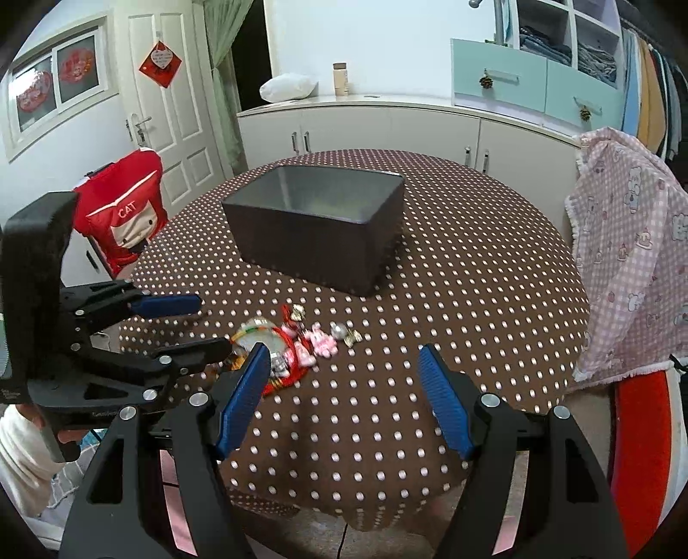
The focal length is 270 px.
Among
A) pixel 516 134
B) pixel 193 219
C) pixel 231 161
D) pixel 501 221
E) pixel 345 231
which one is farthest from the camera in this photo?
pixel 231 161

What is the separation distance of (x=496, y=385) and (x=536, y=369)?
0.037 metres

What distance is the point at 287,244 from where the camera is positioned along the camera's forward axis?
205 mm

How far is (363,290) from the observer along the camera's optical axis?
7.95 inches

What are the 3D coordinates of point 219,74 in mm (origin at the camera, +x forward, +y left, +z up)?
(1609, 1088, 1811)

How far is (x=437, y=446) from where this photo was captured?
12.1 centimetres

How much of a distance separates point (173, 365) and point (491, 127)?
1.026 meters

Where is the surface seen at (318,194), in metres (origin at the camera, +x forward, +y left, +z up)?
(0.198, 0.019, 0.067)

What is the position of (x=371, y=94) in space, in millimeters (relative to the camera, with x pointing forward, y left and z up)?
(1152, -151, 983)

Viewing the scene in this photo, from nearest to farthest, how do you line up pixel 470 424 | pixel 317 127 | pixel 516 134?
pixel 470 424
pixel 516 134
pixel 317 127

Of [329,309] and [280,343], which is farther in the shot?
[329,309]

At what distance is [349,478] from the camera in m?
0.113

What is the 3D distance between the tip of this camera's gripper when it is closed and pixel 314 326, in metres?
0.065

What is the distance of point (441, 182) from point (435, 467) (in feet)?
1.202

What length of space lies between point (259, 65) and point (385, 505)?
8.501 ft

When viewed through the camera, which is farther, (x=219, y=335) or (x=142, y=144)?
(x=142, y=144)

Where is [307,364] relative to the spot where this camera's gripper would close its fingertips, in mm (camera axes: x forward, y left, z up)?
(33, 24, -17)

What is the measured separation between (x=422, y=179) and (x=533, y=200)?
2.449 feet

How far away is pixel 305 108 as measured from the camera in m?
0.961

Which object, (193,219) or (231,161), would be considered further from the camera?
(231,161)

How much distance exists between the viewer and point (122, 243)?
739mm

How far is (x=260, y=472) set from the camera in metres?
0.116

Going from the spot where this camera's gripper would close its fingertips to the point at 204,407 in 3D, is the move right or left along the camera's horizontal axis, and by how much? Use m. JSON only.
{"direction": "left", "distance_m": 0.044}

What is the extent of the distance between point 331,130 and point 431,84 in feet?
2.034

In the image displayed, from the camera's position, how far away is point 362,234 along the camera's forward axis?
16.7cm

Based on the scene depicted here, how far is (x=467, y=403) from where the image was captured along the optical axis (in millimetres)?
73

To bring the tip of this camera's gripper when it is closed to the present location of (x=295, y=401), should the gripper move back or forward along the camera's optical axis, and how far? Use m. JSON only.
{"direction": "forward", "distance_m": 0.022}
